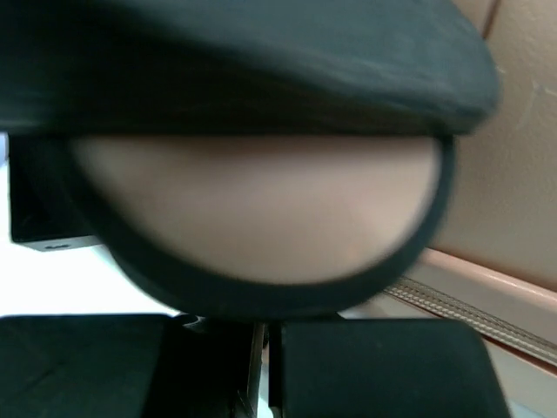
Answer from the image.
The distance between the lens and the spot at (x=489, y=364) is 31 millimeters.
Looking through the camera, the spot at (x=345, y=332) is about 35 millimeters away.
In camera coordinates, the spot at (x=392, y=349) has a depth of 32 millimeters.
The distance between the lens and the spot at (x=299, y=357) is 43 millimeters.
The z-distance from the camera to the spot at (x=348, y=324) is 36 millimeters.
